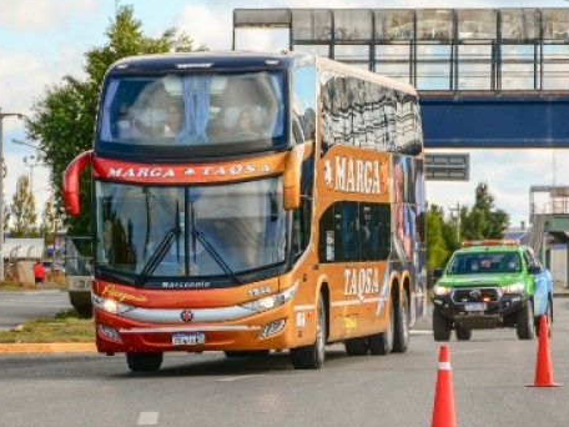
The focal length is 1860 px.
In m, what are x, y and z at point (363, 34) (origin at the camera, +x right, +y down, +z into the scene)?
(2.37, -5.37, 55.65)

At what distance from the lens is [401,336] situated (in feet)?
101

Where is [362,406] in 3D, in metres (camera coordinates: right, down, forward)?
(0.77, 1.92, 18.50)

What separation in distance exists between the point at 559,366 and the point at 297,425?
34.0 feet

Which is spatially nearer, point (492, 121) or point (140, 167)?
point (140, 167)

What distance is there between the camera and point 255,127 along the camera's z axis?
79.0 ft

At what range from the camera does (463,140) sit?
54.5m

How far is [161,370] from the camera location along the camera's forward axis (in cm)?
2639

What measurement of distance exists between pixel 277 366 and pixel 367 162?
3.61 metres

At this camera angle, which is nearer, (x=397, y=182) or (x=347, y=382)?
(x=347, y=382)

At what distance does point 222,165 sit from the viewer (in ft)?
78.4

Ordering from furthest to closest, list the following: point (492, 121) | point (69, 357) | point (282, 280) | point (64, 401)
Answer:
1. point (492, 121)
2. point (69, 357)
3. point (282, 280)
4. point (64, 401)

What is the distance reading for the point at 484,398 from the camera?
1956 centimetres

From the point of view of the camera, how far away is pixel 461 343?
116 ft

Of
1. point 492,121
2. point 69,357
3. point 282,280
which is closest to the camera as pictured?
point 282,280

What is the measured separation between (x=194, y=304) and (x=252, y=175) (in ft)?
5.93

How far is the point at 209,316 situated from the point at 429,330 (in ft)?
73.7

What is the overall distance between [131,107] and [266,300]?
310 centimetres

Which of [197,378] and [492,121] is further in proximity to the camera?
[492,121]

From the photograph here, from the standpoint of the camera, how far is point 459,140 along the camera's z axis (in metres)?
54.5

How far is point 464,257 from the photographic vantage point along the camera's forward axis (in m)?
37.5

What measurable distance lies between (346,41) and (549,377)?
35.0 meters

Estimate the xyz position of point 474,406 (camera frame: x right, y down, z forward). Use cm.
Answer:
(189, 192, 1851)
